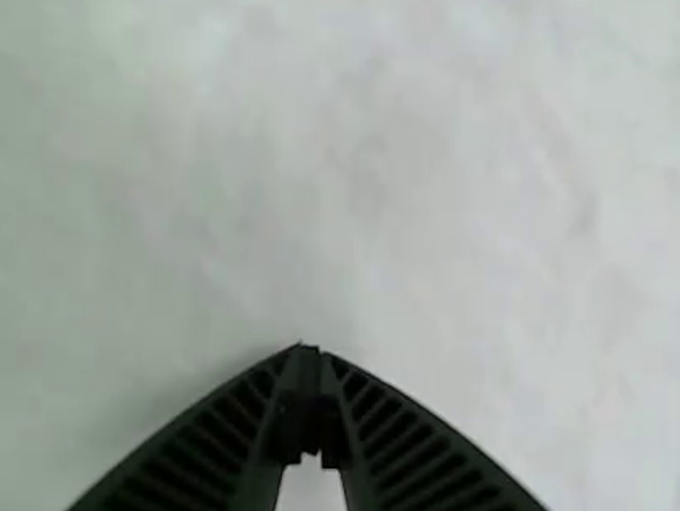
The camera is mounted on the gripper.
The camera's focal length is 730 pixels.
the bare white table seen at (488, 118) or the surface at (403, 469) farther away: The bare white table seen at (488, 118)
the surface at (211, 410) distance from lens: 0.108 metres
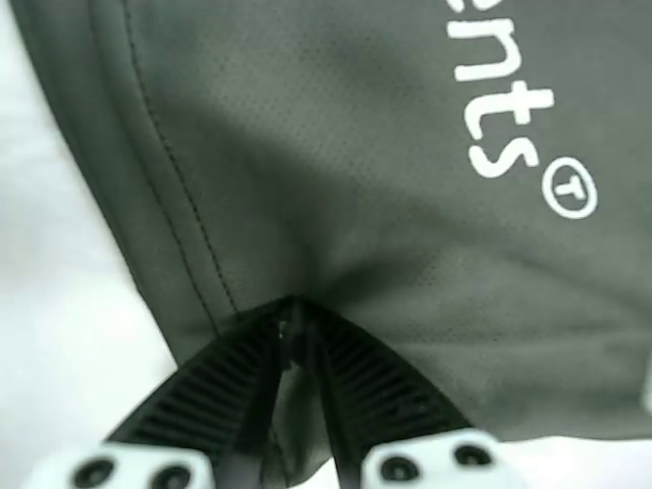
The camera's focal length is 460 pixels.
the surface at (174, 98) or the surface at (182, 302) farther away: The surface at (182, 302)
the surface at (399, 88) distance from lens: 0.099 metres
